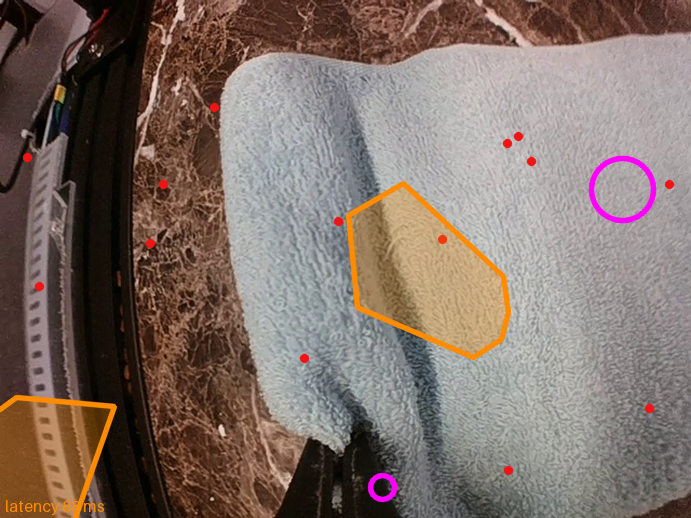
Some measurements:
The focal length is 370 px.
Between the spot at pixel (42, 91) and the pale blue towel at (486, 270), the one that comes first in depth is the pale blue towel at (486, 270).
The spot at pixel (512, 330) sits 9.4cm from the camera.
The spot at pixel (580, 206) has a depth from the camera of 9.3cm.
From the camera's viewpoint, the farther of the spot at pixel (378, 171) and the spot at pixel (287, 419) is the spot at pixel (378, 171).
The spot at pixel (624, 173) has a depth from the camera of 8.8cm.
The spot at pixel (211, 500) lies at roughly 12.9cm from the camera.
